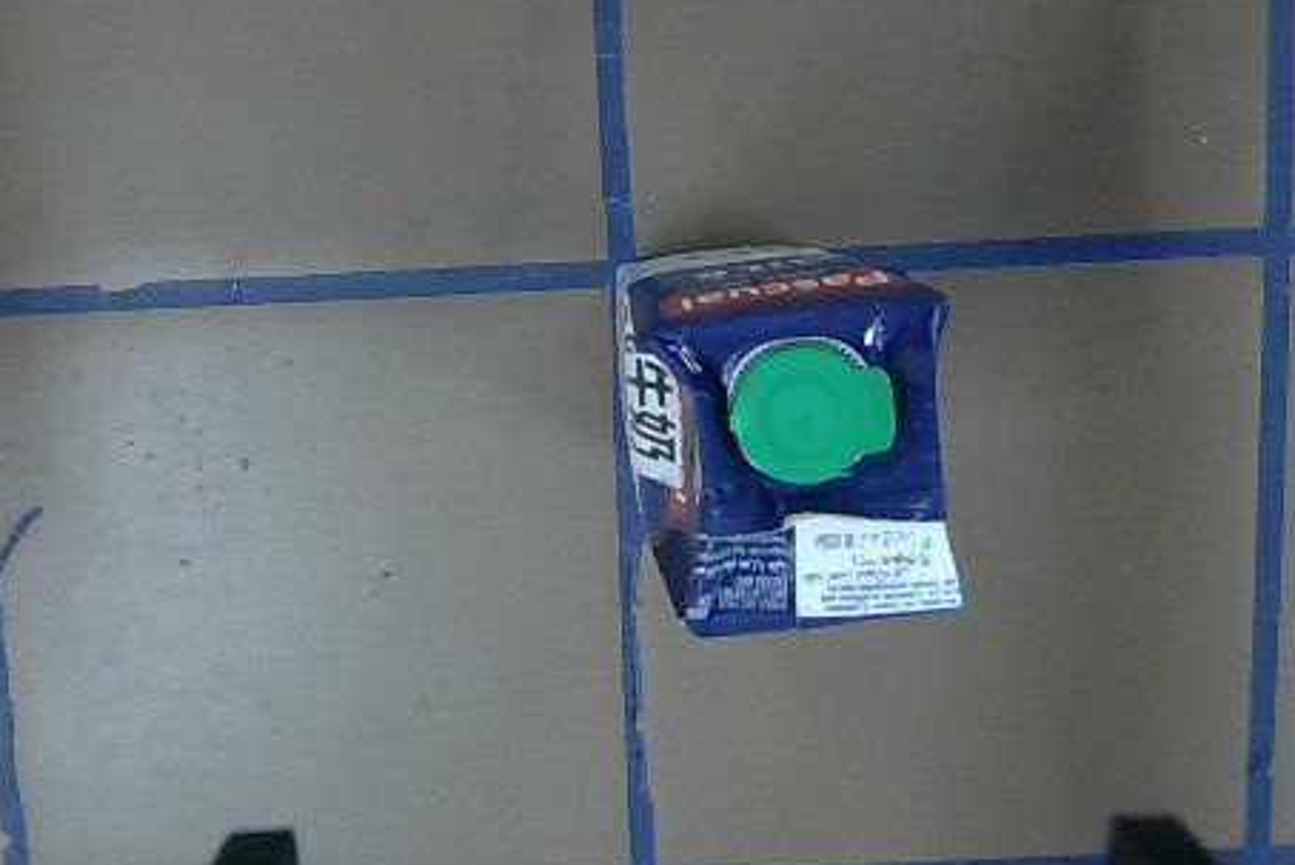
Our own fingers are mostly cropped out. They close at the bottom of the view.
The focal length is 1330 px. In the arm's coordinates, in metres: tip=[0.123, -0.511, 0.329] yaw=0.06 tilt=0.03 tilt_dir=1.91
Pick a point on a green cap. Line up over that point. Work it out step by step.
Green cap: pixel (808, 409)
Going straight down, the gripper lands at: (649, 530)
Gap right in the image ≈ 0.033 m
Gap up in the image ≈ 0.038 m
Image right, in the arm's axes = (cos(yaw), sin(yaw)) = (cos(0.06), sin(0.06)) = (0.998, 0.060)
Image up, in the arm's axes = (-sin(yaw), cos(yaw)) = (-0.060, 0.998)
Move = gap right × image right + gap up × image up = 0.033 × (0.998, 0.060) + 0.038 × (-0.060, 0.998) = (0.031, 0.040) m
Goal = tip + move = (0.123, -0.511) + (0.031, 0.040) = (0.154, -0.471) m
Distance to move = √(0.031² + 0.040²) = 0.051 m
Lined up already (within 0.02 m)? 0.051 ≥ 0.02, so no
